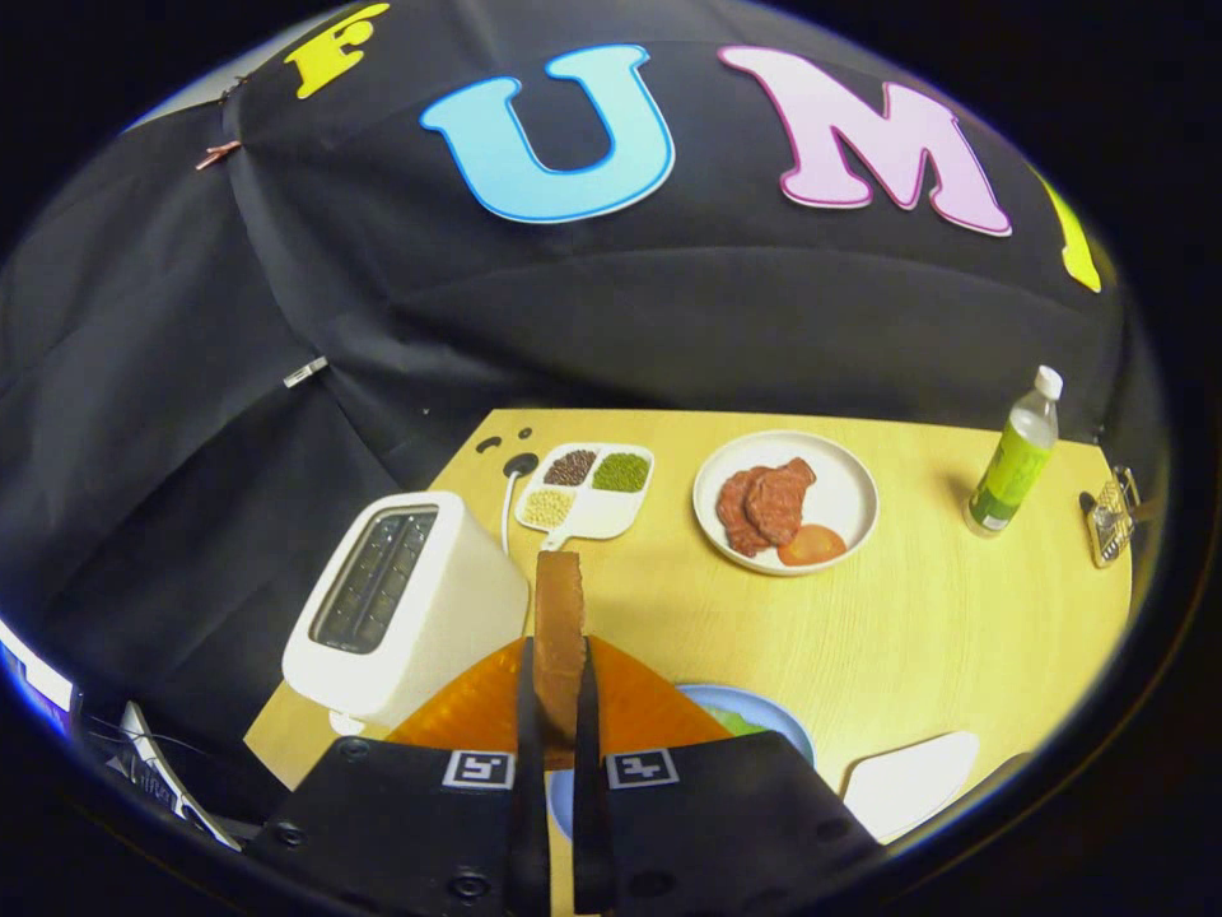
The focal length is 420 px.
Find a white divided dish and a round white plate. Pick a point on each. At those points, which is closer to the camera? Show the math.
White divided dish: at (600, 517), depth ≈ 46.7 cm
Round white plate: at (843, 501), depth ≈ 38.8 cm
Depths: 38.8 < 46.7
Closer to the camera: round white plate
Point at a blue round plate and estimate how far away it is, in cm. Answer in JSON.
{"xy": [713, 696], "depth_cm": 26.8}
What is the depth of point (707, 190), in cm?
35.3
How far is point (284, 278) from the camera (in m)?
0.647
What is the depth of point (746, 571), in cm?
37.4
